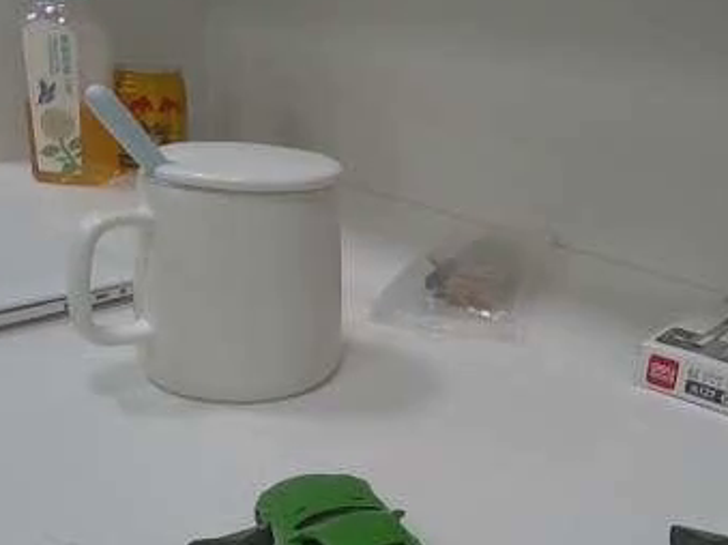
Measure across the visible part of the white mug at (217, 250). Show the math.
Physical span ≈ 10.4 cm
Opposite edges: (81, 237), (339, 262)
Span in pixels = √((339 - 81)² + (262 - 237)²) = 259 px
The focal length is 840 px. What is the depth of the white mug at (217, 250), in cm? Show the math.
Distance from the camera = focal length × physical span / span in pixels = 840 × 10.4 / 259 = 33.7 cm
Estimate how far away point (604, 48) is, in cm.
57.8
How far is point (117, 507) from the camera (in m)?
0.28
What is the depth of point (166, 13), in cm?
83.9
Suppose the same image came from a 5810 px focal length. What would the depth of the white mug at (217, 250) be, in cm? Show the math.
Distance from the camera = focal length × physical span / span in pixels = 5810 × 10.4 / 259 = 233.3 cm
